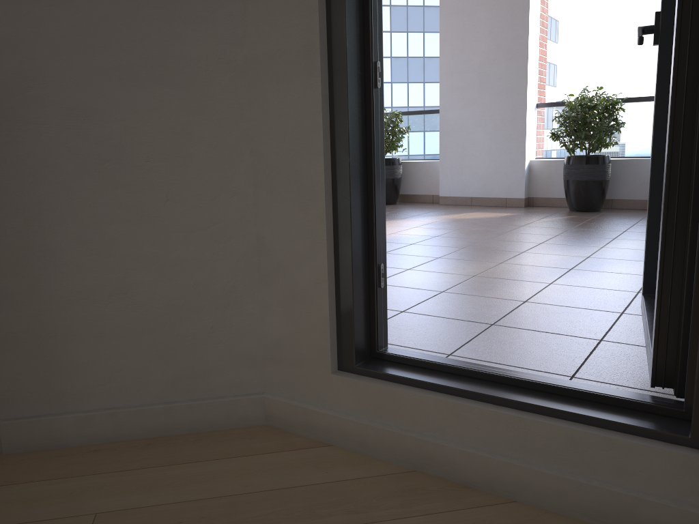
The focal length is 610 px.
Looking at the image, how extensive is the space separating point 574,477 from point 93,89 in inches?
57.8

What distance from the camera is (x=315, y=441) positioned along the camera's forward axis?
1.67m

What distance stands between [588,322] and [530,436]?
3.81 feet

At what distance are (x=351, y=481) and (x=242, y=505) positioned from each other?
0.87ft

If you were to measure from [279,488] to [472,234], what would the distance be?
3.53m

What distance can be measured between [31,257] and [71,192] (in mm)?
203

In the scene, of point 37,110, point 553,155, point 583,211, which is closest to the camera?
point 37,110

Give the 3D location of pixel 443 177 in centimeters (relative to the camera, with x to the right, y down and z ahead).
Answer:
(108, -98, 697)

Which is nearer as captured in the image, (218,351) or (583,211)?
(218,351)

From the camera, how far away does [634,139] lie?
20.1ft

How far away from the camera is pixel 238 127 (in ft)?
5.35

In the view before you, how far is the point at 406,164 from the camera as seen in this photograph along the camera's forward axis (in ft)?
24.2

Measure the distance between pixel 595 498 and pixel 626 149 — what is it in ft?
18.6

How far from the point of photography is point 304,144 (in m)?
1.55

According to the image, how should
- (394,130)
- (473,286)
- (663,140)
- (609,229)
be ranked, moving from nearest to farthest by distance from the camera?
(663,140)
(473,286)
(609,229)
(394,130)

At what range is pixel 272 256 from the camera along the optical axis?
1673 millimetres

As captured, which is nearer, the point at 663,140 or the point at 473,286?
the point at 663,140

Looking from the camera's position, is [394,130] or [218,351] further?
[394,130]

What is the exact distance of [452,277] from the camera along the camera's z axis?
3.22 meters

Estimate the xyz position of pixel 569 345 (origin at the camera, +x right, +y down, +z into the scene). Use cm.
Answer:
(76, 29, 210)

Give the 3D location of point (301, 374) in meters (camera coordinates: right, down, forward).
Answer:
(-0.13, 0.32, 1.69)

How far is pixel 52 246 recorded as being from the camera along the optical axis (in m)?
1.59

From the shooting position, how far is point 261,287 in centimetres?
172
